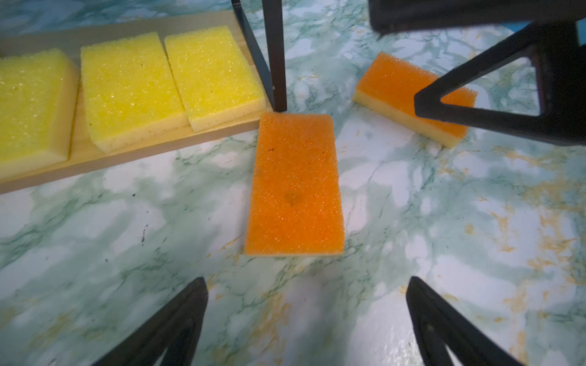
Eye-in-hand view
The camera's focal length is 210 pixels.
- If a flashlight at the placed yellow sponge at [131, 94] were aimed straight at the orange rectangular foam sponge at [296, 219], which way across the photo would its beam point, left or right?
- right
- If this photo were rotated 90 degrees counterclockwise, would the placed yellow sponge at [131, 94] be above or below the orange rectangular foam sponge at [296, 219]?
- below
